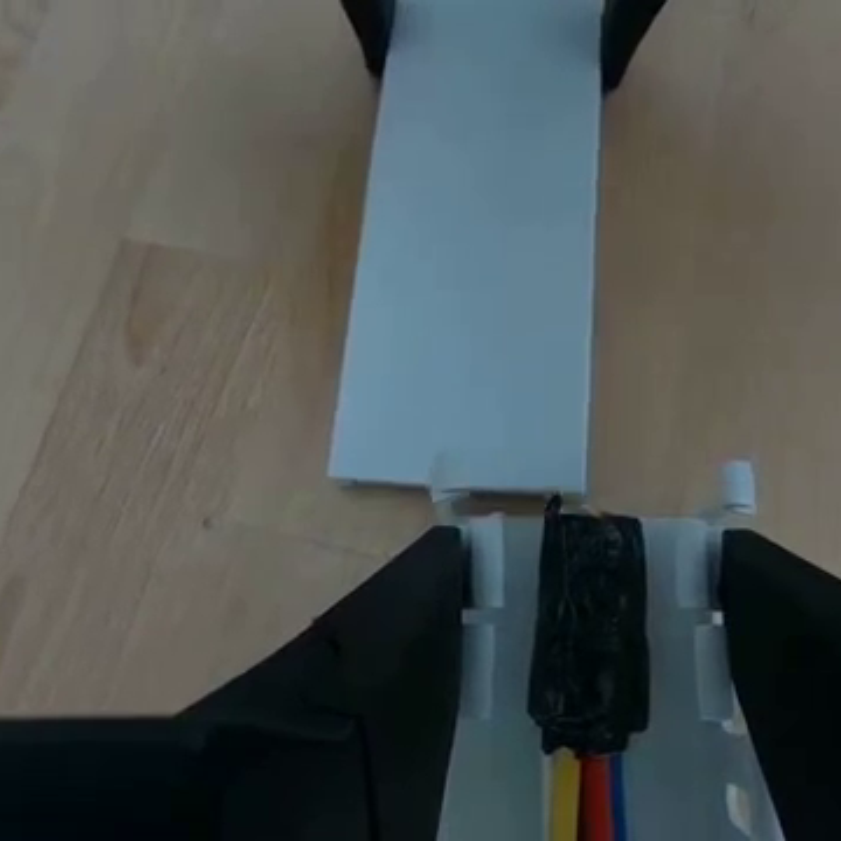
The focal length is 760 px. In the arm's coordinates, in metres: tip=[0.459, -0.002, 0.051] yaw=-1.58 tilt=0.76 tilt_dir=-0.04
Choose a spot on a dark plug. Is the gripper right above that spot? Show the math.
Dark plug: at (587, 624)
Where the gripper would land: (582, 559)
Offset right in the image: about 0.000 m
Offset up in the image: about -0.009 m
Image right, in the arm's axes = (cos(yaw), sin(yaw)) = (cos(-1.58), sin(-1.58)) = (-0.009, -1.000)
Image up, in the arm's axes = (-sin(yaw), cos(yaw)) = (1.000, -0.009)
Move = offset right * image right + offset up * image up = 0.000 * (-0.009, -1.000) + (-0.009) * (1.000, -0.009) = (-0.009, 0.000) m
New position = tip + move = (0.459, -0.002) + (-0.009, 0.000) = (0.450, -0.002) m
Distance to move = sqrt((-0.009)^2 + 0.000^2) = 0.009 m
Lined up (within 0.02 m)? 0.009 < 0.02, so yes
